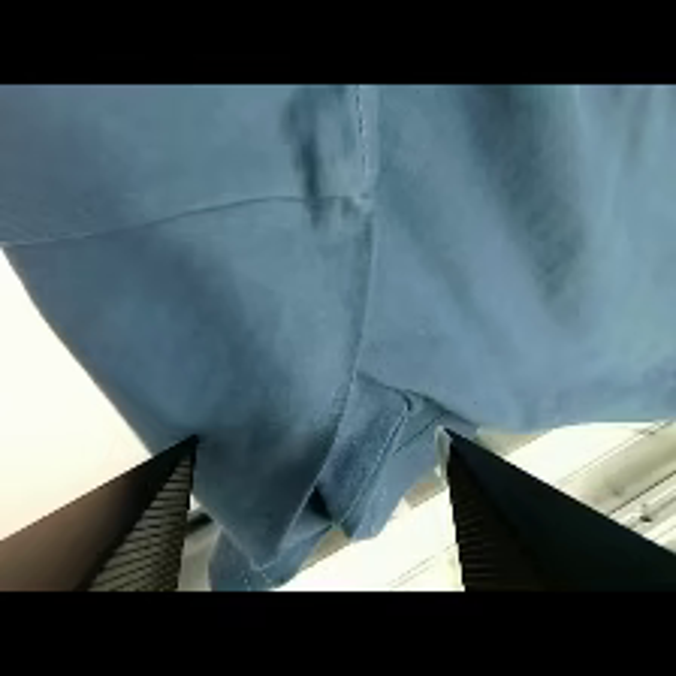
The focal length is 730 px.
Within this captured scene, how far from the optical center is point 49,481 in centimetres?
22.6

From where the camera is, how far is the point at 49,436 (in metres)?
0.218

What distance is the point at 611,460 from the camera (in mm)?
375

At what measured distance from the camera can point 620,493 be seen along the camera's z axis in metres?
0.398

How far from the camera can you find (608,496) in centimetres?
39.5

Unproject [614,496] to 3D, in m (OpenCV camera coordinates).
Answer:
(0.165, 0.081, 0.400)

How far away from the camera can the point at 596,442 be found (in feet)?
1.162

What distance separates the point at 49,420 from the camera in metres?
0.215

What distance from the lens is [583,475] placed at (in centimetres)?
36.7

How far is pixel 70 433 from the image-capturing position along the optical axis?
0.726ft

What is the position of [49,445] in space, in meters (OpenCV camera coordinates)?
(-0.081, 0.029, 0.220)
